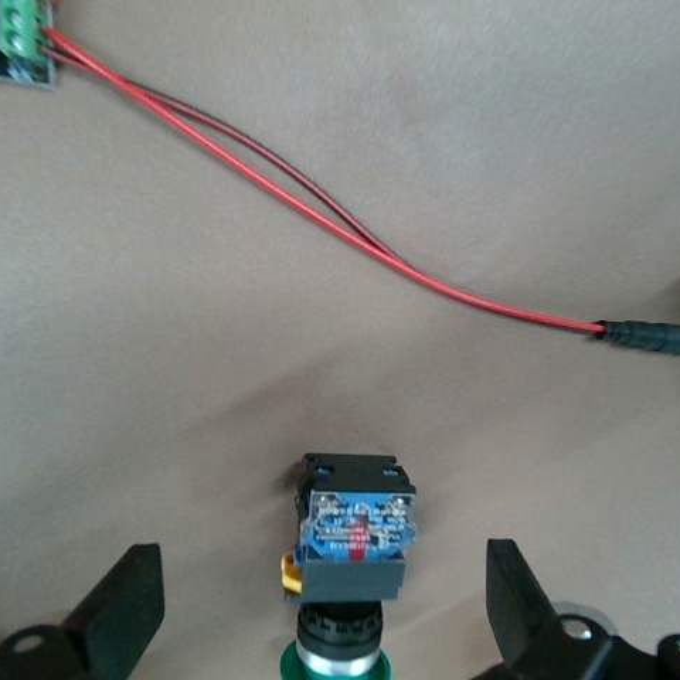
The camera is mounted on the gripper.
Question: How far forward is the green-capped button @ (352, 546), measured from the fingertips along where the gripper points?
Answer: Depth-wise, along the approach, the green-capped button @ (352, 546) lies in front of the fingers by 0.8 cm.

